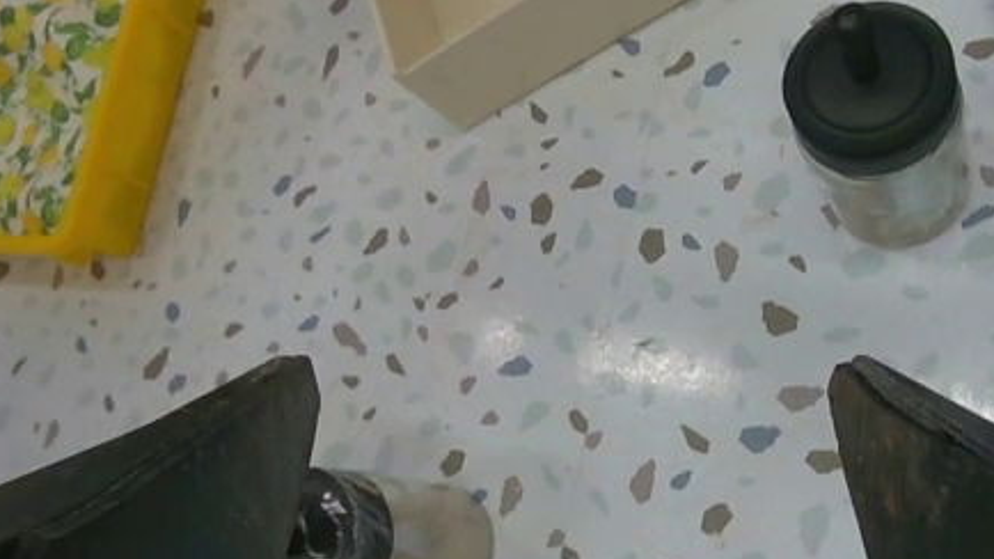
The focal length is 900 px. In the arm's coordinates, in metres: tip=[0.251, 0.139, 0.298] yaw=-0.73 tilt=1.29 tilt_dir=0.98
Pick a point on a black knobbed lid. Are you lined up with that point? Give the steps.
Black knobbed lid: pixel (871, 92)
Going straight down, the gripper lands at: (858, 533)
Offset right in the image ≈ 0.040 m
Offset up in the image ≈ 0.143 m
Image right, in the arm's axes = (cos(yaw), sin(yaw)) = (cos(-0.73), sin(-0.73)) = (0.745, -0.667)
Image up, in the arm's axes = (-sin(yaw), cos(yaw)) = (0.667, 0.745)
Move = offset right * image right + offset up * image up = 0.040 * (0.745, -0.667) + 0.143 * (0.667, 0.745) = (0.125, 0.080) m
Goal = tip + move = (0.251, 0.139) + (0.125, 0.080) = (0.376, 0.219) m
Length of the move = sqrt(0.125^2 + 0.080^2) = 0.148 m
Lined up (within 0.02 m)? 0.148 >= 0.02, so no
